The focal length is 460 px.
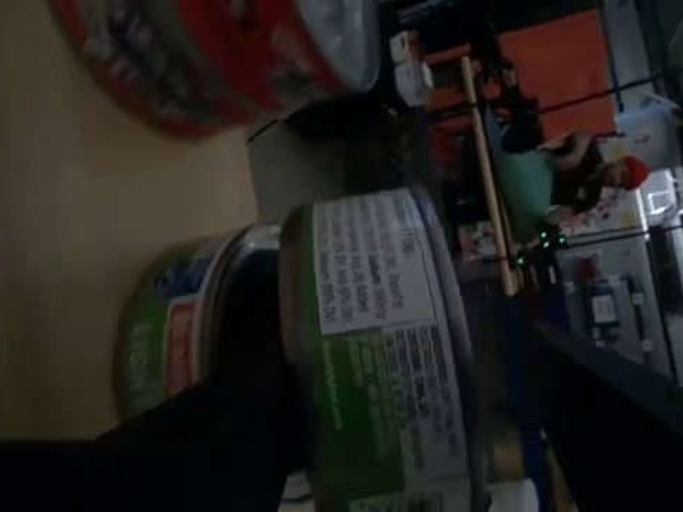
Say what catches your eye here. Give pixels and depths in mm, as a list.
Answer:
- green-labelled tin (376, 347): 83 mm
- red tin (219, 57): 127 mm

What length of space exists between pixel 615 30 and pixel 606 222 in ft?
5.37

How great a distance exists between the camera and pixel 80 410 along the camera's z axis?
117 mm

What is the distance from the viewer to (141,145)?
15.0 cm

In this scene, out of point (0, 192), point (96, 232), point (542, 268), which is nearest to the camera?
point (0, 192)

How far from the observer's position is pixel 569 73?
286.5 cm

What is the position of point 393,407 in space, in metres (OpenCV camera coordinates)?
(0.009, 0.027, 0.082)

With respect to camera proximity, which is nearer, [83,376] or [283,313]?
[283,313]

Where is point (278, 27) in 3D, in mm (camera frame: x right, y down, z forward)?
(-16, -58, 119)

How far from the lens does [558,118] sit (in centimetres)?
301.0

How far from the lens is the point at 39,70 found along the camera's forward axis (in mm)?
124

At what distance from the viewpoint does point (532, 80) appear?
2920mm

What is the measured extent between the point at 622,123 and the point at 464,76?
2017mm

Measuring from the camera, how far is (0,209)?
0.11m

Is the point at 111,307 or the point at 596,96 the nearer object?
the point at 111,307

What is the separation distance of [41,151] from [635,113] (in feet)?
14.81

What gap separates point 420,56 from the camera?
7.154 ft
